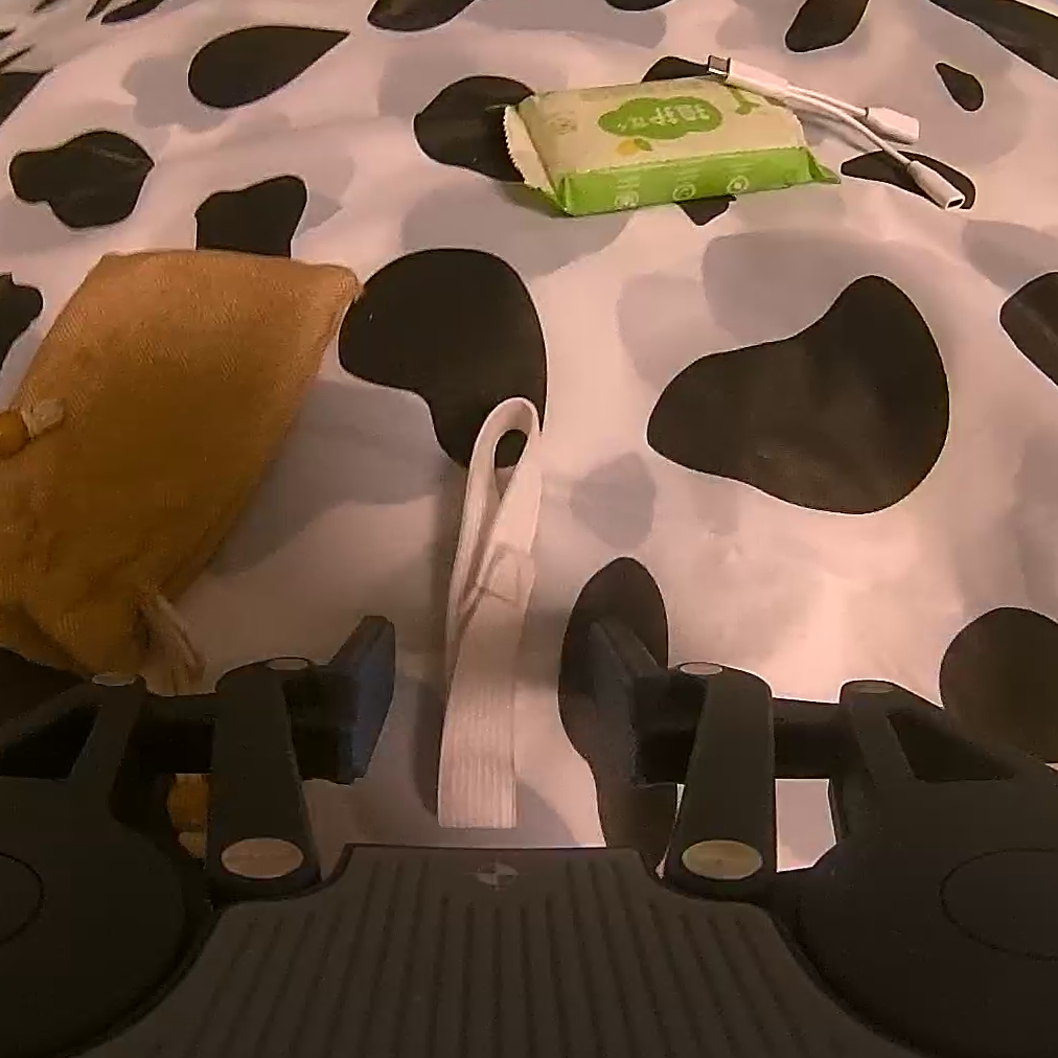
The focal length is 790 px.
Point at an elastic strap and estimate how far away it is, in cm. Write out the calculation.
Position in the image: (491, 548)
Edges: (447, 610), (526, 616)
Size in pixels = sqrt((526 - 447)^2 + (616 - 610)^2) = 79 px
Real size ≈ 1.7 cm
Depth = focal length * real size / size in pixels = 790 * 1.7 / 79 = 17.0 cm
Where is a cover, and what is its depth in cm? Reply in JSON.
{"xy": [821, 558], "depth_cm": 17.0}
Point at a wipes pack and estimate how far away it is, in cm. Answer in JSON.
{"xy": [664, 145], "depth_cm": 23.3}
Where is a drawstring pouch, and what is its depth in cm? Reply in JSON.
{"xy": [141, 454], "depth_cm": 19.1}
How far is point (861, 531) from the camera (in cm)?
17.2
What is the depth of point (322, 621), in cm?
17.2
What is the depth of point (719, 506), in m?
0.179
